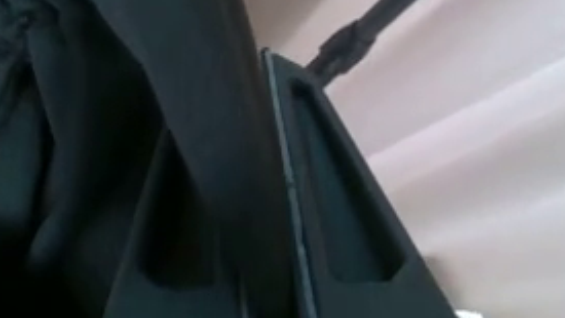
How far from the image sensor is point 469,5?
78.3 cm

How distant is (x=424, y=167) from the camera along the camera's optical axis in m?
1.071

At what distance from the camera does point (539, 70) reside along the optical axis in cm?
80.1

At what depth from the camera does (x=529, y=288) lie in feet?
3.877

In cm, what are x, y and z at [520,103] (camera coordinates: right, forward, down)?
(29.3, 85.8, -7.1)

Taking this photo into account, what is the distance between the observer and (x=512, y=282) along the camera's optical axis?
1.194m

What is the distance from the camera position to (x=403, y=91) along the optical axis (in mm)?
971

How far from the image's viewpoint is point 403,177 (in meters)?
1.126

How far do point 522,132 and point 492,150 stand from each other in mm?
71

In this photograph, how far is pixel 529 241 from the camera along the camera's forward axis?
107.0 centimetres

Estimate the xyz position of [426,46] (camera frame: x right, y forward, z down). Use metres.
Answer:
(0.184, 0.877, -0.149)

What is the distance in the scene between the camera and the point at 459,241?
118.3 cm

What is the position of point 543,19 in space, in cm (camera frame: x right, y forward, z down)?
(28.0, 74.2, -15.3)
